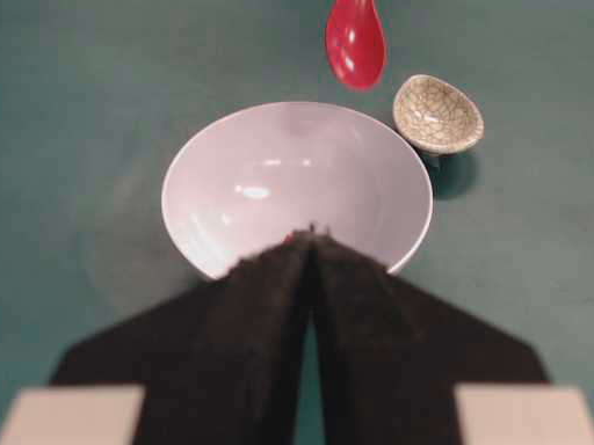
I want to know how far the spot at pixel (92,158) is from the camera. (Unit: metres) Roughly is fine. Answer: 0.29 m
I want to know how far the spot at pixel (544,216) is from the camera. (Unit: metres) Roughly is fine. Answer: 0.28 m
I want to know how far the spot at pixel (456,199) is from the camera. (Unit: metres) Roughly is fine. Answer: 0.28 m
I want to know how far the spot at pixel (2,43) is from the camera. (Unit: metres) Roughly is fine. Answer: 0.34 m
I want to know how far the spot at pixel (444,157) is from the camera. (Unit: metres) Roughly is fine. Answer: 0.30 m
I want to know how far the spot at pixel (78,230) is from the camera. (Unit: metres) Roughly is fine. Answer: 0.27 m
